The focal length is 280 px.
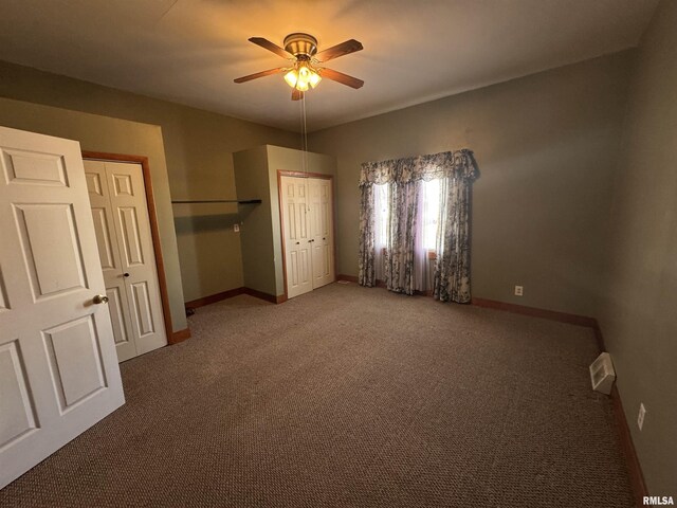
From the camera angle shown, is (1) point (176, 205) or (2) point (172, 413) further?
(1) point (176, 205)

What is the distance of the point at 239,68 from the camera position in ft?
9.36

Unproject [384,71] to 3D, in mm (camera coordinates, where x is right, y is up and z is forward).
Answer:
(503, 1996, 3020)

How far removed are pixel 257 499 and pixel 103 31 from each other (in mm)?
3416

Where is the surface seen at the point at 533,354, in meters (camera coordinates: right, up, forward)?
(1.86, -0.95, 2.62)

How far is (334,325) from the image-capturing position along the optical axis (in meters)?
3.38

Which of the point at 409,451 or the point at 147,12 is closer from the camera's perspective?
the point at 409,451

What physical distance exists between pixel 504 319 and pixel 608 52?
294 cm

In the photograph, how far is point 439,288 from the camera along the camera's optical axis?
4039 millimetres

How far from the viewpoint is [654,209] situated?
1.70 meters

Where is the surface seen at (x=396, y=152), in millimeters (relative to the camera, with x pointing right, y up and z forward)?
(903, 1583, 4324)

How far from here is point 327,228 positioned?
502 cm

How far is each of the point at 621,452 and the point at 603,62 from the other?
11.3 feet

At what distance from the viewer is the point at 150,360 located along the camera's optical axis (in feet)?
8.91

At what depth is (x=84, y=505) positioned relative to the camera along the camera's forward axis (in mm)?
1388

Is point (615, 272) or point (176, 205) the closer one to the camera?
point (615, 272)

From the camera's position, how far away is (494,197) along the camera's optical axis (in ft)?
11.7

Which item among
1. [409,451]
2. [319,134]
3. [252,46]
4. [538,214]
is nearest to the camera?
[409,451]

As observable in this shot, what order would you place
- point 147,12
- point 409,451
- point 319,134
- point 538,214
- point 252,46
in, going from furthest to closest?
point 319,134 > point 538,214 > point 252,46 > point 147,12 > point 409,451

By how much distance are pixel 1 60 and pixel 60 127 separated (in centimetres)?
124

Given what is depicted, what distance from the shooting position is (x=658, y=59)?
193 cm

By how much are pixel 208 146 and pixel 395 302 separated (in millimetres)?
3613

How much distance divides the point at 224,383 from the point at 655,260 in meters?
3.07
